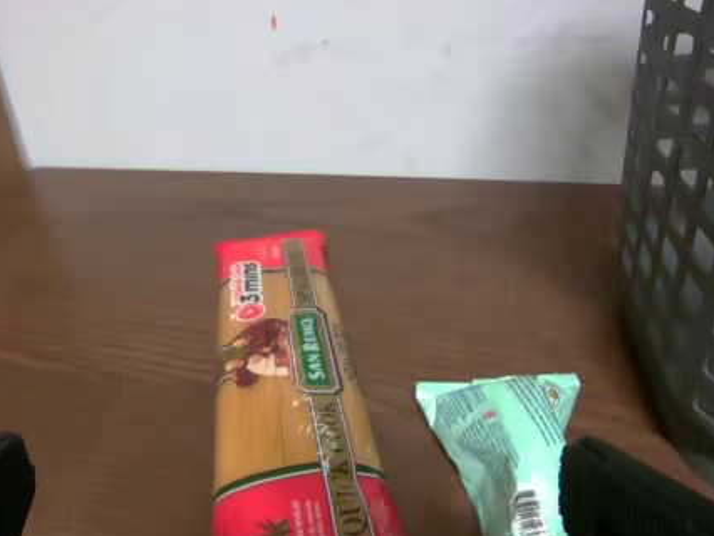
Query: Is the green packet on the gripper's right or left side?
1. right
2. left
Result: 1.
Query: Can you tell how far the green packet is from the camera?
1. 21.3 inches
2. 10.3 inches
Result: 2.
